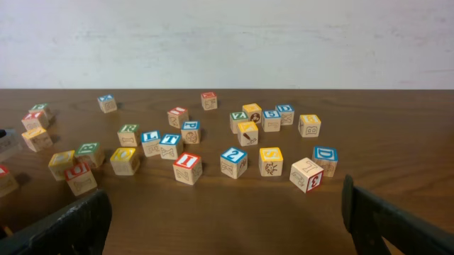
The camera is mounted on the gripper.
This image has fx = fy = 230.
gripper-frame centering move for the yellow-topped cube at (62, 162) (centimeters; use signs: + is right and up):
(-24, -11)
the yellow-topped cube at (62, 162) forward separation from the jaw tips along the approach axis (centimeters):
20
